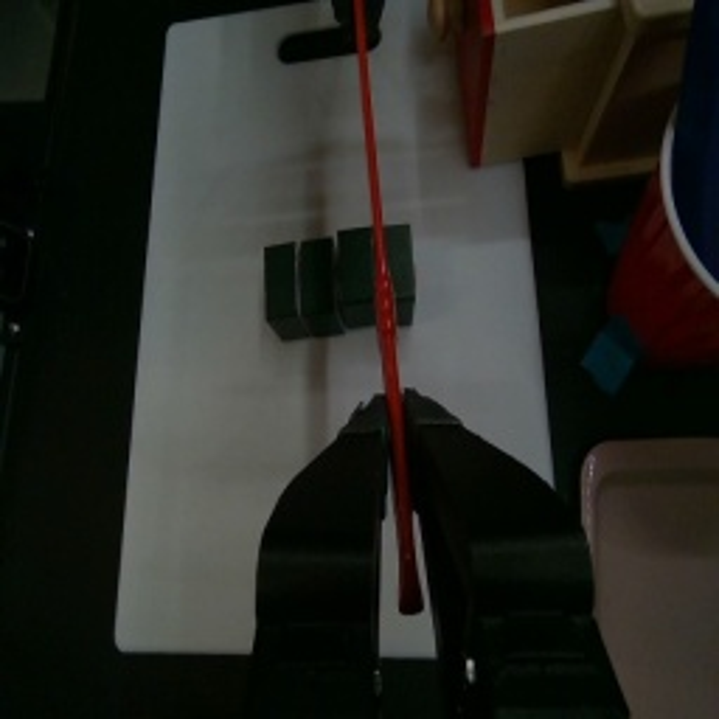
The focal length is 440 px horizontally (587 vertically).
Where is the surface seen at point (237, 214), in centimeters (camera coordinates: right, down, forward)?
(-8.9, -7.8, 31.2)

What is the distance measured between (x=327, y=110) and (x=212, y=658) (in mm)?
284

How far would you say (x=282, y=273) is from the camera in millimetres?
257

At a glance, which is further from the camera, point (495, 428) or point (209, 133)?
point (209, 133)

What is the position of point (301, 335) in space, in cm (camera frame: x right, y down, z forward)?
(-3.9, -1.2, 28.2)

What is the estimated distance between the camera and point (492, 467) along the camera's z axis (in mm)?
90

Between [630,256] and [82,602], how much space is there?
35.7 cm

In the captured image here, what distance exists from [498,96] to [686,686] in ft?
0.850

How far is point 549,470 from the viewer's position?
0.257m

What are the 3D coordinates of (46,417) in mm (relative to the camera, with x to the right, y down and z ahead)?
(-218, 29, 300)

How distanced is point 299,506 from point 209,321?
24.0 cm

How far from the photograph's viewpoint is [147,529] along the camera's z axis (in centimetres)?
27.6

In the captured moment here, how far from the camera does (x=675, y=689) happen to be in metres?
0.231

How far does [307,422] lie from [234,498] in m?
0.057

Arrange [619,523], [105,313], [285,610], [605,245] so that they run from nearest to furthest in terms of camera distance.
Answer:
[285,610] → [619,523] → [605,245] → [105,313]

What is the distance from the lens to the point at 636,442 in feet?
0.829

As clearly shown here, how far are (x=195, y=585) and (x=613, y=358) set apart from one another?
275 millimetres

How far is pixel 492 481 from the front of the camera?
85 mm

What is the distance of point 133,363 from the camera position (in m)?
0.300

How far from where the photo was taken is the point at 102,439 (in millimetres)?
292

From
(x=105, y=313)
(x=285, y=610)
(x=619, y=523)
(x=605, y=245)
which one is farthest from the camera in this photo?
(x=105, y=313)

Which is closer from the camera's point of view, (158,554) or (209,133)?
(158,554)

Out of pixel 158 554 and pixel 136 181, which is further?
pixel 136 181
